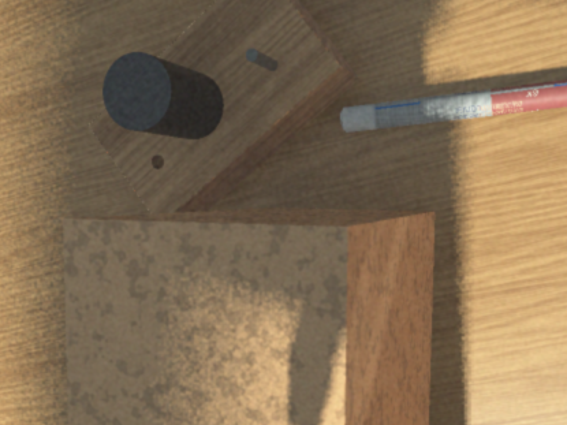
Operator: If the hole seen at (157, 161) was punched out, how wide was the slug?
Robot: approximately 0.6 cm
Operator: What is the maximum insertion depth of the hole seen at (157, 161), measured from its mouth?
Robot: approximately 0.5 cm
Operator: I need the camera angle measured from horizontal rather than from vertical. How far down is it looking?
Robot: approximately 70 degrees
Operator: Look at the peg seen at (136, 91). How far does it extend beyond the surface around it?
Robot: approximately 4.1 cm
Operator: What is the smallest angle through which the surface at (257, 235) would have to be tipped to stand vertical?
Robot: approximately 90 degrees
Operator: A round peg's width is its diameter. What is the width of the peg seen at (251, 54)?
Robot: approximately 0.4 cm
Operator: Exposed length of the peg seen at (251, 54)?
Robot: approximately 2.0 cm
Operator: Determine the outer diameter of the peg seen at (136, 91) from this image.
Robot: approximately 2.6 cm
